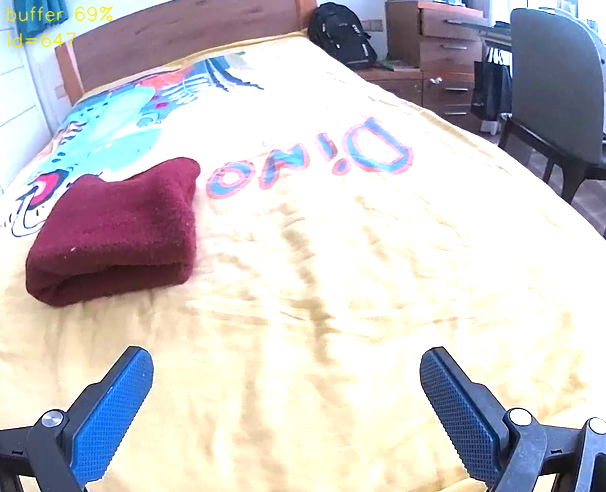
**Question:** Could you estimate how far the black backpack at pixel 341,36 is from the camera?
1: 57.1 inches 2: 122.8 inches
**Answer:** 1

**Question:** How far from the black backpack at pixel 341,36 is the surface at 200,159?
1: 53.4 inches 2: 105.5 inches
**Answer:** 1

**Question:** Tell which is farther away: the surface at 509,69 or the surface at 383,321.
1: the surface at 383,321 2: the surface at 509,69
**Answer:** 2

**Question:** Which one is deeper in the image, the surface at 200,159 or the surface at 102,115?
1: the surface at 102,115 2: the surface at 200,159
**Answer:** 1

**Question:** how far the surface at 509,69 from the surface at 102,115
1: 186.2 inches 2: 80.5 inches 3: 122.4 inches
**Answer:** 2

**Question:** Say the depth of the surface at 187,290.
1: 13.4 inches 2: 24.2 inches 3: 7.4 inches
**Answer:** 1

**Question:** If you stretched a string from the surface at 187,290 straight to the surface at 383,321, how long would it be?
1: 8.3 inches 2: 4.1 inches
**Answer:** 1

